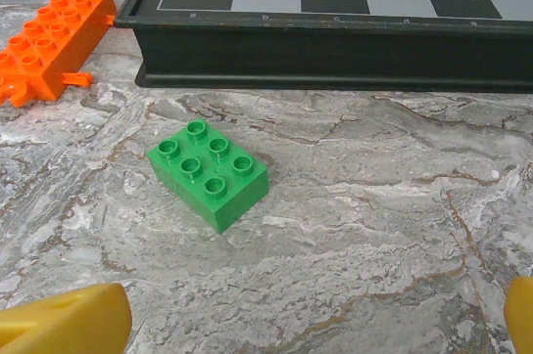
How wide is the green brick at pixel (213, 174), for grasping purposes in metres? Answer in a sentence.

The true width of the green brick at pixel (213, 174) is 0.034 meters.

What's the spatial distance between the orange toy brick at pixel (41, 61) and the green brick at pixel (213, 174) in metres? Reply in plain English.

Straight-line distance, the orange toy brick at pixel (41, 61) to the green brick at pixel (213, 174): 0.133 meters.

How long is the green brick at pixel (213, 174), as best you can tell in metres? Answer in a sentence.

The actual length of the green brick at pixel (213, 174) is close to 0.050 meters.

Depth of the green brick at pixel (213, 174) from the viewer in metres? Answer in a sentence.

Measured from the camera, the green brick at pixel (213, 174) is 0.171 meters away.

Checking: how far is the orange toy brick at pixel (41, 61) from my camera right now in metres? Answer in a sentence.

The estimated depth of the orange toy brick at pixel (41, 61) from the camera is 0.214 meters.

